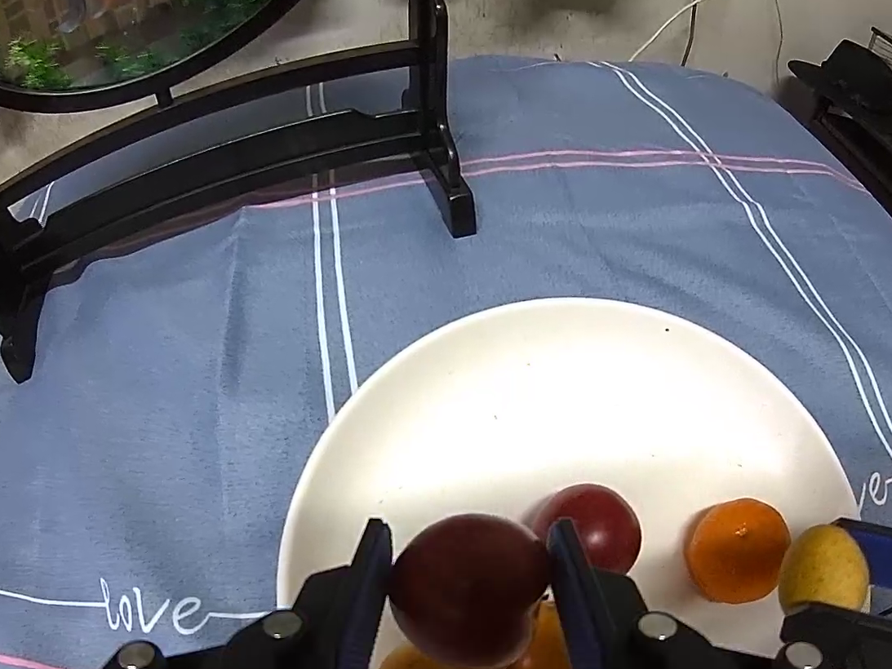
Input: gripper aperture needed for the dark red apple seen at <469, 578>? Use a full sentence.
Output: The dark red apple seen at <469, 578> has a width of 0.033 m.
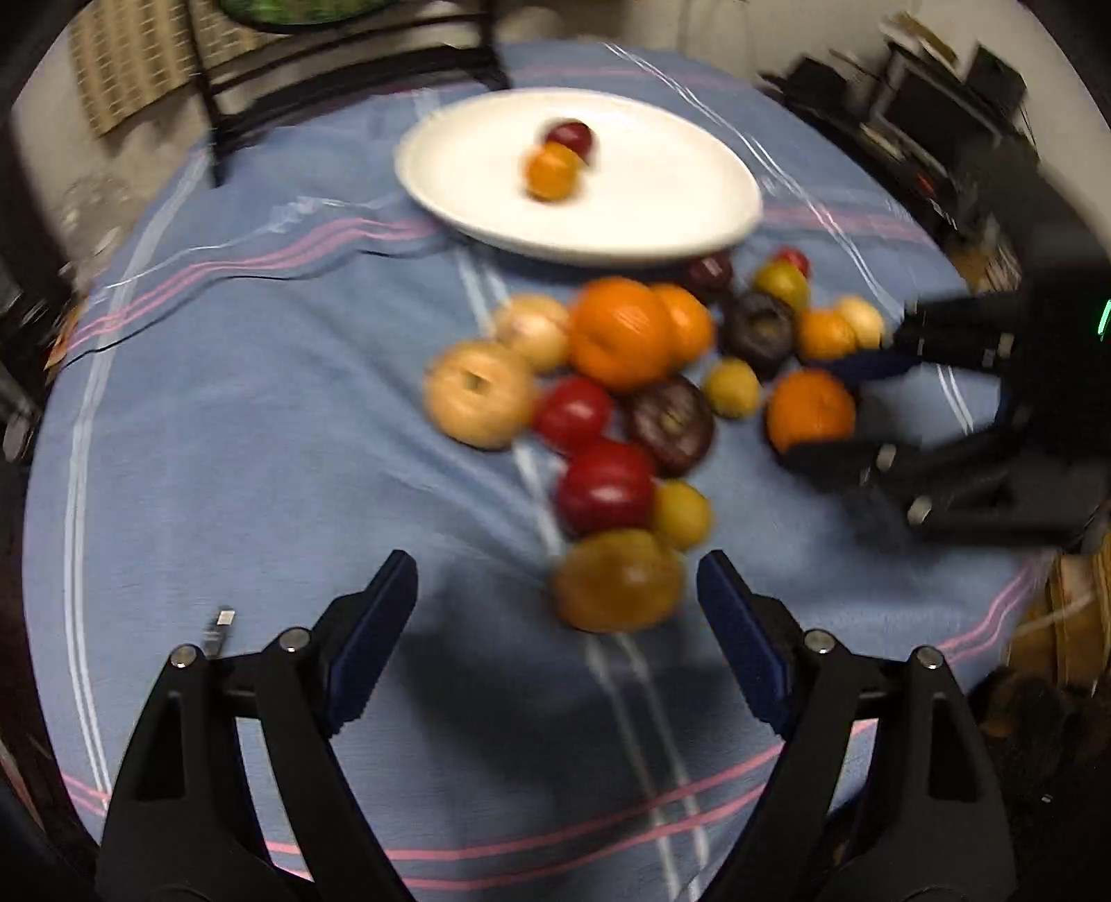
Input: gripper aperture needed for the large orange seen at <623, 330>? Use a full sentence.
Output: The large orange seen at <623, 330> has a width of 0.043 m.
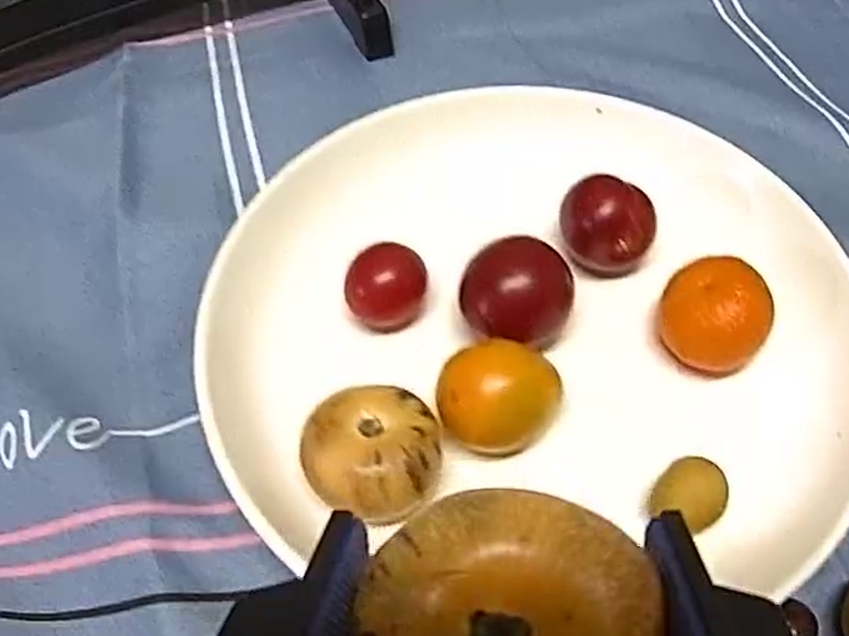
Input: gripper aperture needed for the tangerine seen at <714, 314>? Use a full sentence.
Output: The tangerine seen at <714, 314> has a width of 0.043 m.
